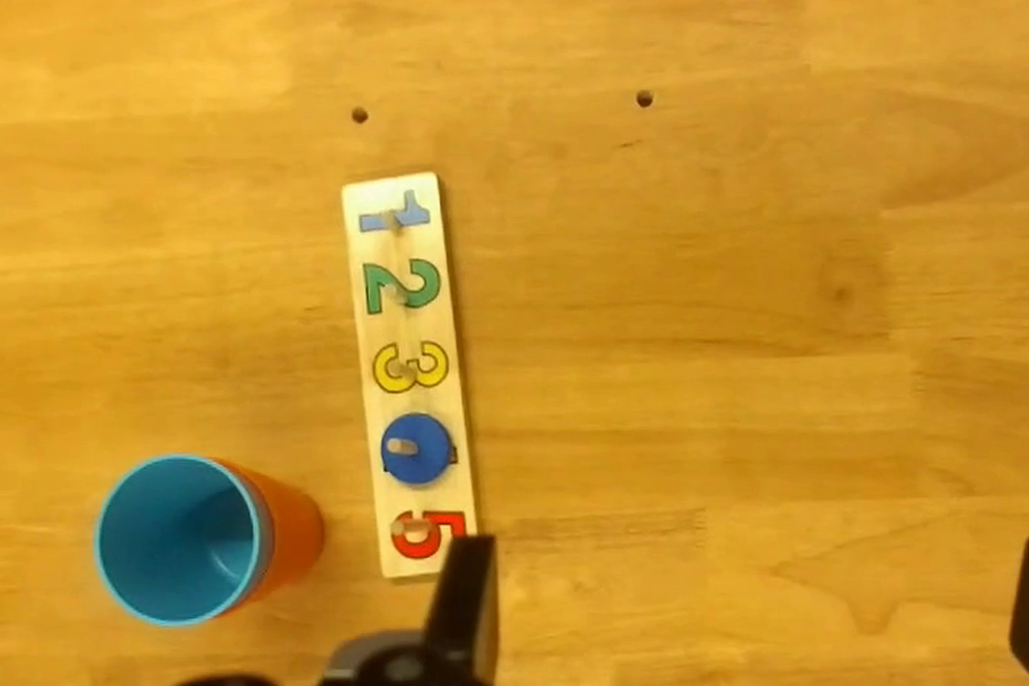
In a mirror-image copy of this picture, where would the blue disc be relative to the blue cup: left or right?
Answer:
Left
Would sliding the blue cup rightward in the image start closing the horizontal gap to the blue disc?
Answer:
Yes
